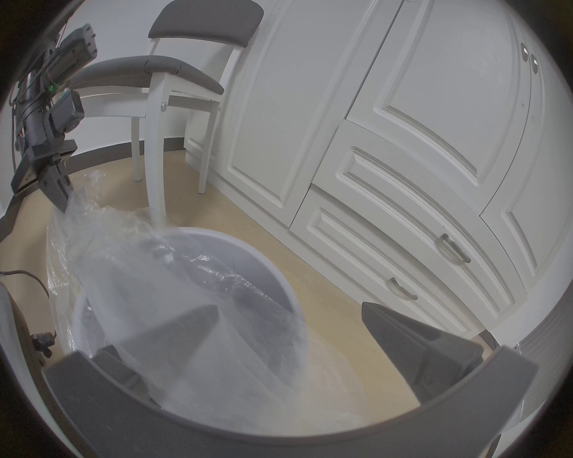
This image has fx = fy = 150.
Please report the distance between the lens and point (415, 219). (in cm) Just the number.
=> 29.2
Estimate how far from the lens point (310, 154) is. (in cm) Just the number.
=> 39.0
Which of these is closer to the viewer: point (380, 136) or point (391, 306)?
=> point (380, 136)
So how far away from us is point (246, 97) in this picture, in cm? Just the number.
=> 41.8
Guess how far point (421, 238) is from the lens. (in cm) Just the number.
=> 29.5
